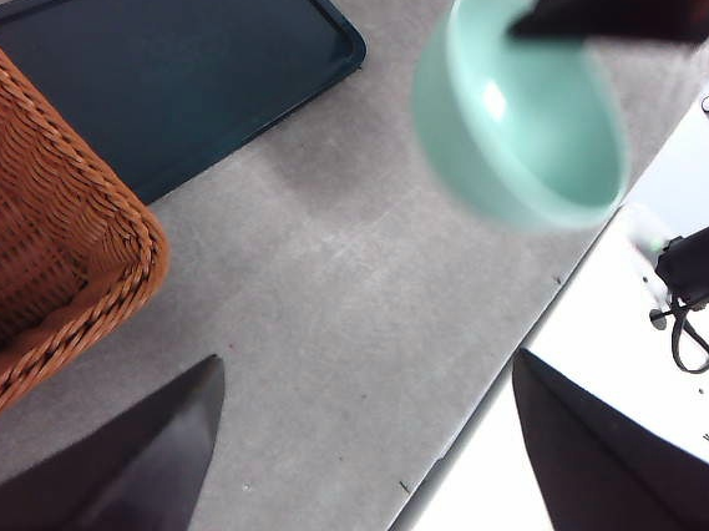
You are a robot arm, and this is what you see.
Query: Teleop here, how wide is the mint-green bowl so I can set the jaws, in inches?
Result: 5.1 in
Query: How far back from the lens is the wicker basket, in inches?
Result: 12.7 in
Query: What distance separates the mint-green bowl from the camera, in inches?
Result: 13.8 in
